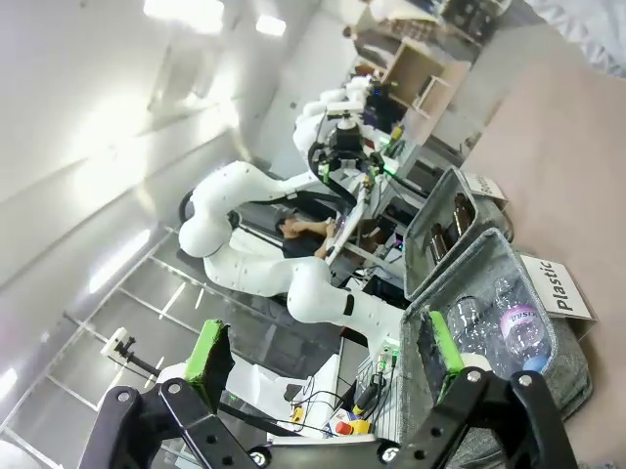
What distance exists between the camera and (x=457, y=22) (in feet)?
11.269

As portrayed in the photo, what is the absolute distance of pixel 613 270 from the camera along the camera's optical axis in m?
0.307

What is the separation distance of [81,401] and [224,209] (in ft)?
8.352

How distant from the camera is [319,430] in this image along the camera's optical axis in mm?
1015

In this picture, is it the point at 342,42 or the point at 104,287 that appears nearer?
the point at 104,287

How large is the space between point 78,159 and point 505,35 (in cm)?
411.9

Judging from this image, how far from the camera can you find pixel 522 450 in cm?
7.6

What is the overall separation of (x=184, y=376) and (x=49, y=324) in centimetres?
297.2

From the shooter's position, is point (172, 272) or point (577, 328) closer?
point (577, 328)

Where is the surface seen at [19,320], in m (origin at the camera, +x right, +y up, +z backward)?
(-2.021, -0.540, -1.809)

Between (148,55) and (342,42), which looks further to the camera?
(342,42)

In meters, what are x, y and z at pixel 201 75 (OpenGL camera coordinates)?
(-1.001, 1.493, -2.857)

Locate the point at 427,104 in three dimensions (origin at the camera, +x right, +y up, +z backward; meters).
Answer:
(0.711, 0.862, -2.036)

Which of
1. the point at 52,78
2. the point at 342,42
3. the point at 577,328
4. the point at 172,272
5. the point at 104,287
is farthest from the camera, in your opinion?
the point at 342,42

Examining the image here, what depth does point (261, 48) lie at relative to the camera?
3.734m

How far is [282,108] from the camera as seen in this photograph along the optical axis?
5.147 meters

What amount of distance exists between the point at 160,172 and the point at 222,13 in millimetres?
1550

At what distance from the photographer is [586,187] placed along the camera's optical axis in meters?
0.406

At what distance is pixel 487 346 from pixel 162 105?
280.4 centimetres

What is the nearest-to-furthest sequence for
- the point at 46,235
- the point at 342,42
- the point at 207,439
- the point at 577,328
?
1. the point at 207,439
2. the point at 577,328
3. the point at 46,235
4. the point at 342,42

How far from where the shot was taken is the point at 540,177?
53.2 centimetres

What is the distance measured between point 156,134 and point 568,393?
3.043 meters

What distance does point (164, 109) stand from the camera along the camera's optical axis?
8.480 feet
